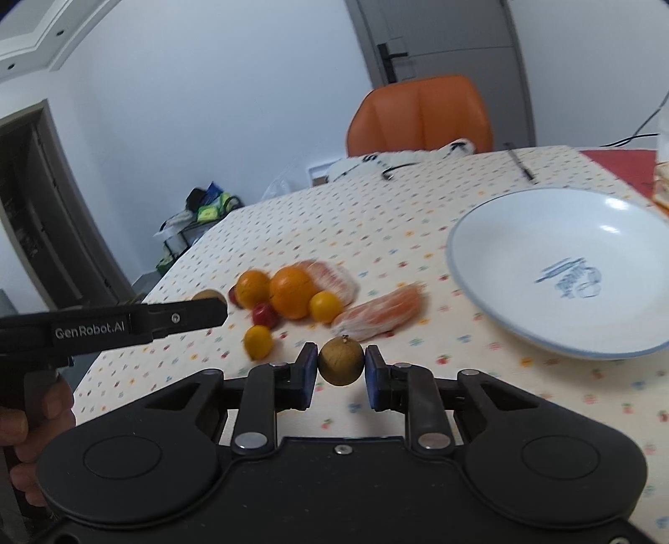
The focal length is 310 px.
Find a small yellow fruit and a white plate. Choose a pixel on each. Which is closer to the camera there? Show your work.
Small yellow fruit: at (259, 342), depth ~ 22.7 cm
White plate: at (570, 269), depth ~ 20.1 cm
Depths: 20.1 < 22.7
Closer to the camera: white plate
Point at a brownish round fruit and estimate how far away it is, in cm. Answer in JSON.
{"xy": [342, 355], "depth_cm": 12.6}
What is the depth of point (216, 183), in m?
1.914
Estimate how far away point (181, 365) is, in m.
0.253
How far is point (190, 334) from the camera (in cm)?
29.2
